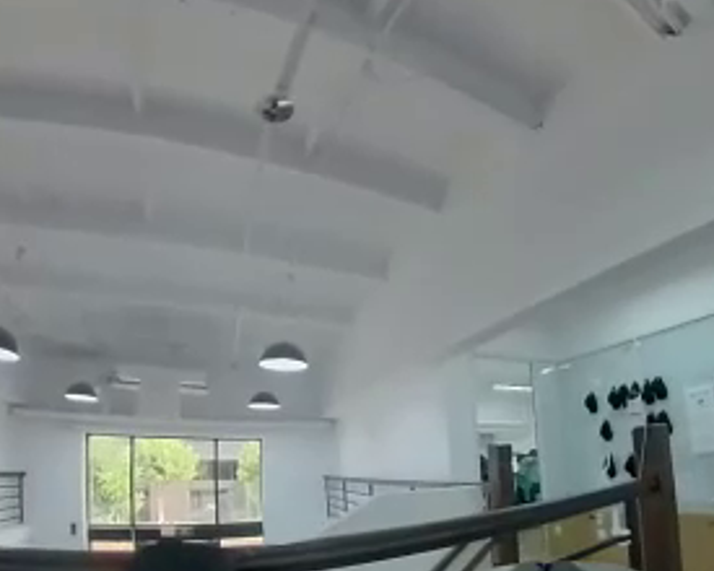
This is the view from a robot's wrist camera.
| the point at x=588, y=258 depth from viewpoint | 6.5 feet |
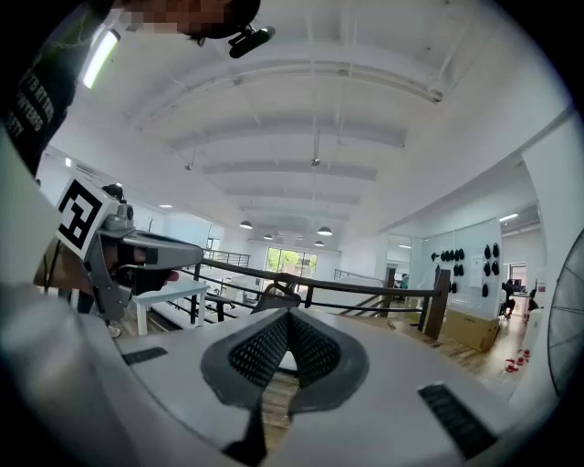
| the point at x=231, y=143 depth from viewpoint | 9.5 feet |
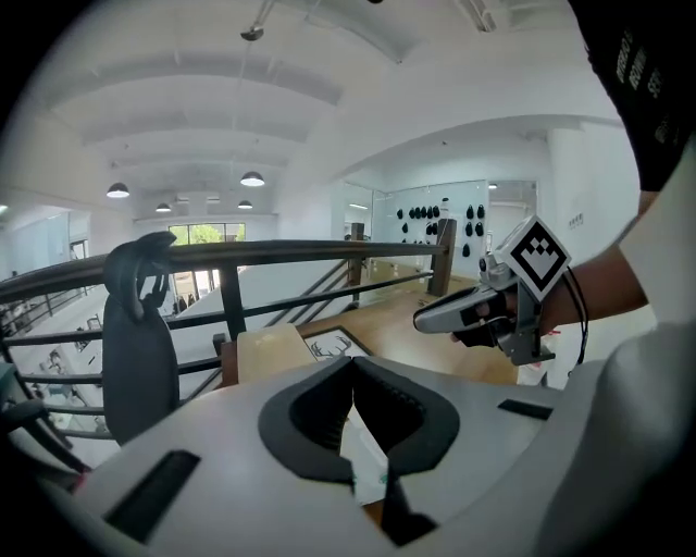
| the point at x=269, y=139 depth from viewpoint | 9.7 feet |
